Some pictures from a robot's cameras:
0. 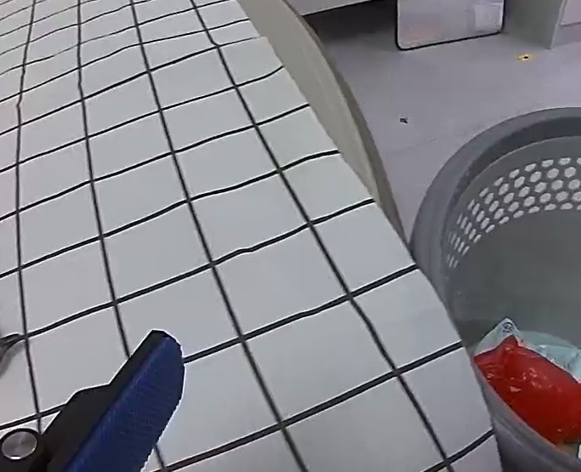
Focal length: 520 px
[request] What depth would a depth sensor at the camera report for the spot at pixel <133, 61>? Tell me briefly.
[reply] 12.9 in or so.
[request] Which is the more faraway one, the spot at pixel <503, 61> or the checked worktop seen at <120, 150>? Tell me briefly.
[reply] The spot at pixel <503, 61>, by depth.
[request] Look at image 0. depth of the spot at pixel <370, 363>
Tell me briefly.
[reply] About 7.5 in from the camera.
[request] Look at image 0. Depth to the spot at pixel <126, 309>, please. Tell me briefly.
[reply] The spot at pixel <126, 309> sits about 8.5 in away.
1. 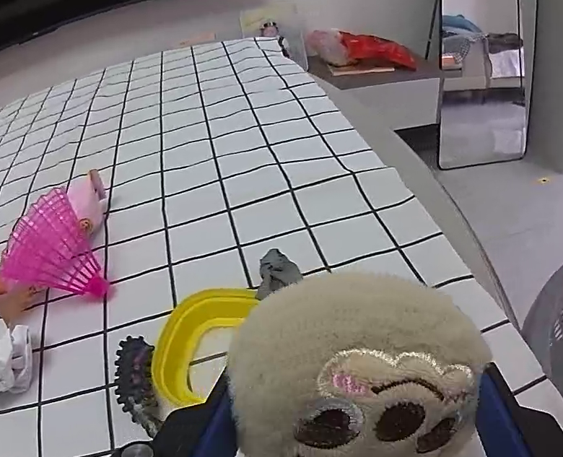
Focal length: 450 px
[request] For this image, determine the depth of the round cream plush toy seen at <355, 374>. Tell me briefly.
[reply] Somewhere near 3.4 in.
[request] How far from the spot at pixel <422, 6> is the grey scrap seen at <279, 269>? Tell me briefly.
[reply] Estimated: 60.3 in.
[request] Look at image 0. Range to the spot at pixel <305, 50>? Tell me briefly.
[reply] I'd say 12.8 in.
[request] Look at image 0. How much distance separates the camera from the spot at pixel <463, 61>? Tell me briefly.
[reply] I'd say 59.4 in.
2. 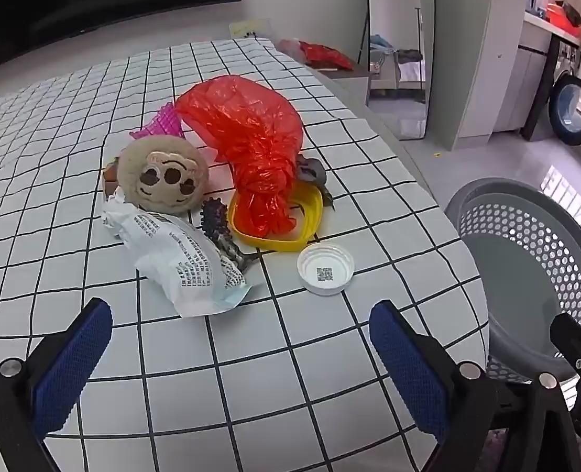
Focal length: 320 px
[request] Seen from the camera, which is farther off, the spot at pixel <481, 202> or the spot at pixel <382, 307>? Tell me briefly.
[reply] The farther one is the spot at pixel <481, 202>.
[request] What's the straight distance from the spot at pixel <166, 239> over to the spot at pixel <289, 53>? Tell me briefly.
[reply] Looks like 56.6 in.
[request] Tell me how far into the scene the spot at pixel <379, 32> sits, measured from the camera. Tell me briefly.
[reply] Depth: 50.8 in.
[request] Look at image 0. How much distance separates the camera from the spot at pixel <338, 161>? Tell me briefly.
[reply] Roughly 10.1 in.
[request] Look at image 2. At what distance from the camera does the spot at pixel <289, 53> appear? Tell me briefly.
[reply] Maybe 52.9 in.
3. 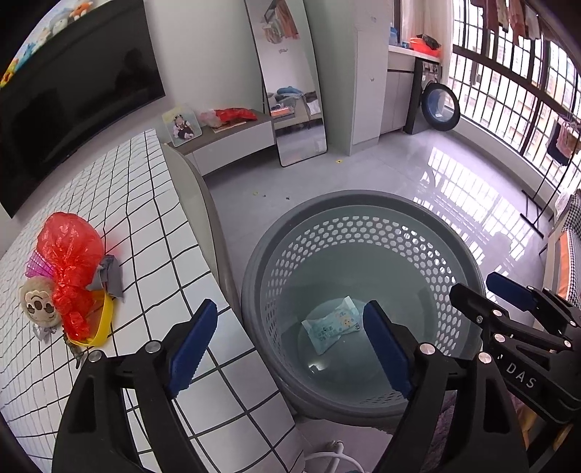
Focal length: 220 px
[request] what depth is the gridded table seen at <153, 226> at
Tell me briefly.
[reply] Estimated at 9.1 in.
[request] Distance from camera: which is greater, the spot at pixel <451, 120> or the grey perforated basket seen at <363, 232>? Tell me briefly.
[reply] That's the spot at pixel <451, 120>.
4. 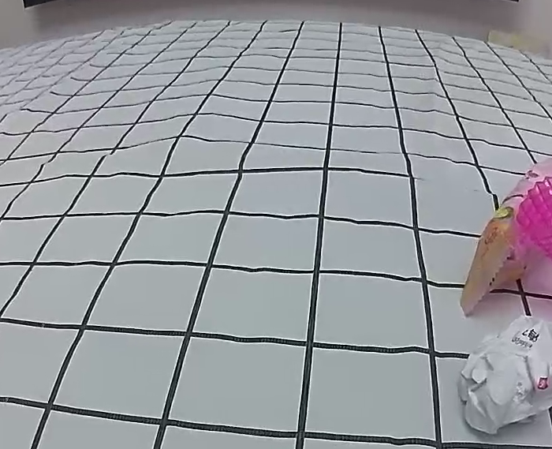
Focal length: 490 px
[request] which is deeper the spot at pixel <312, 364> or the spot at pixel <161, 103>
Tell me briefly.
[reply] The farther one is the spot at pixel <161, 103>.
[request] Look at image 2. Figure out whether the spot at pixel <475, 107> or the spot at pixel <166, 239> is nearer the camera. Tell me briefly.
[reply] Should be the spot at pixel <166, 239>.
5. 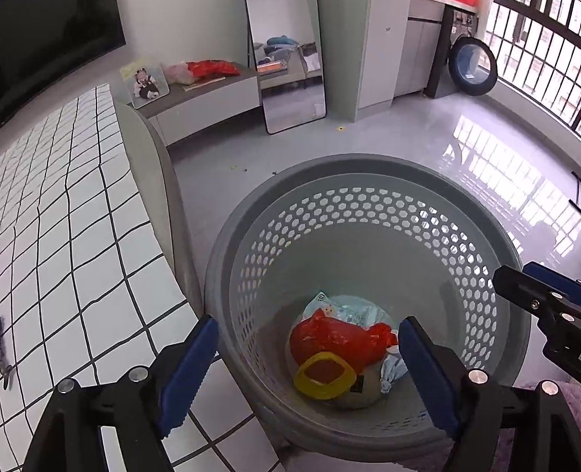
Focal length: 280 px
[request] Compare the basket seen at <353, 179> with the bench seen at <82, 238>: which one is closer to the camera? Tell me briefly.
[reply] That's the bench.
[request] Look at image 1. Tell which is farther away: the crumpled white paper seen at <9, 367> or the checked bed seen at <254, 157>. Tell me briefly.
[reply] The checked bed, by depth.
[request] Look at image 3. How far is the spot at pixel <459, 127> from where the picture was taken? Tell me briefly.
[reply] 71.2 in or so.
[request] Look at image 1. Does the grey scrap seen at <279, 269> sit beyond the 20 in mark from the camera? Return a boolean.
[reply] False
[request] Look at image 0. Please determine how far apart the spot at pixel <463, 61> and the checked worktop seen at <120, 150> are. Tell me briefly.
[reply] The distance is about 57.9 in.
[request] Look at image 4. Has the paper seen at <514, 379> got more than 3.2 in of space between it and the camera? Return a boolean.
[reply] True
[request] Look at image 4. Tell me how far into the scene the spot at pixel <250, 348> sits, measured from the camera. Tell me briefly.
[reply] Its depth is about 6.9 in.
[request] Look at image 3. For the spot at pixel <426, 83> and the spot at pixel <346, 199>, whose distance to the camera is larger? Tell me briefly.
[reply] The spot at pixel <426, 83> is further away.
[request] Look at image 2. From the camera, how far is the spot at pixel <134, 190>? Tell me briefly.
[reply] Approximately 8.7 in.
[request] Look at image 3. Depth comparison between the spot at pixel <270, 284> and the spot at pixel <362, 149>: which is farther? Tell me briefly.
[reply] It's the spot at pixel <362, 149>.
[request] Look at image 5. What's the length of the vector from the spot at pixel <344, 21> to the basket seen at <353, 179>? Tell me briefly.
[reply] I get 56.1 in.
